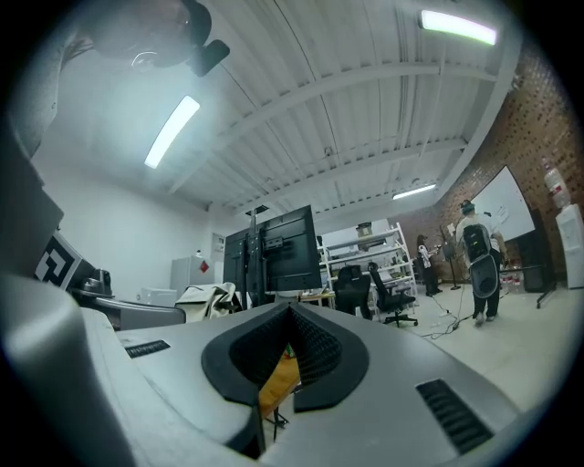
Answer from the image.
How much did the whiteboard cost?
The photo doesn't show what the whiteboard cost, so I can't tell.

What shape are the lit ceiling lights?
Long and rectangular

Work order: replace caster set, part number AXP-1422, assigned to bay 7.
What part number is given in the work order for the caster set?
The part number for the caster set is AXP-1422.

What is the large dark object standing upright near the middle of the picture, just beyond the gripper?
It is a computer monitor seen from behind.

From the camera, how far is the surface at column 331, row 192?
3.26 metres

What depth would a depth sensor at the camera report for the surface at column 365, row 264?
3.62 metres

Need the farther of the spot at column 209, row 298 and the surface at column 357, row 314 from the camera.
the surface at column 357, row 314

